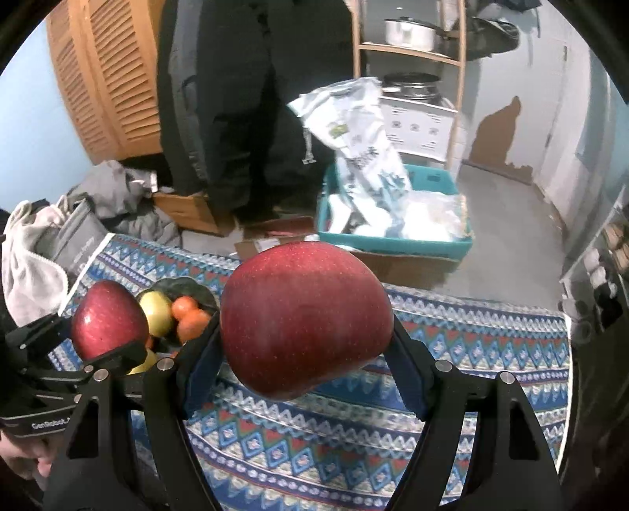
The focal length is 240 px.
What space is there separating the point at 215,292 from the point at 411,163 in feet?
2.041

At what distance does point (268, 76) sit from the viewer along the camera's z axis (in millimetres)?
411

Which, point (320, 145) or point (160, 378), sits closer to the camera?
point (160, 378)

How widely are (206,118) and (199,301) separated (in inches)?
14.77

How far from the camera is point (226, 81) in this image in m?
0.386

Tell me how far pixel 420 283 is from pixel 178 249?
0.578m

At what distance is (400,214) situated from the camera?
49.9 cm

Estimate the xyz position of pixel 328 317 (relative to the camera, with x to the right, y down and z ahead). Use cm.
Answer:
(0.9, 2.2, 8.2)

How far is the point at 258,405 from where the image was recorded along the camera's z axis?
0.885 feet

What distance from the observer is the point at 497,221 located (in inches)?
36.57

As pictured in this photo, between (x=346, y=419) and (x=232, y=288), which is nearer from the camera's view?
(x=232, y=288)

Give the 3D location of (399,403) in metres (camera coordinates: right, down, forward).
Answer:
(0.132, 0.208, 0.272)

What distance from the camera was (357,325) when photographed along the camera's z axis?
85 mm

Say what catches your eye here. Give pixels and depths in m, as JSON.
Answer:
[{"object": "plate", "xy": [196, 293], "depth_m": 0.367}, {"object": "yellow-green apple", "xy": [157, 310], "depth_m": 0.339}]

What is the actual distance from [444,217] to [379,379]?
36.5cm

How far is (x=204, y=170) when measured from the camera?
0.581 metres

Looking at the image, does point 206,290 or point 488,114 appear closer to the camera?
point 206,290

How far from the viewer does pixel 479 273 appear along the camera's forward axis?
77.0 centimetres
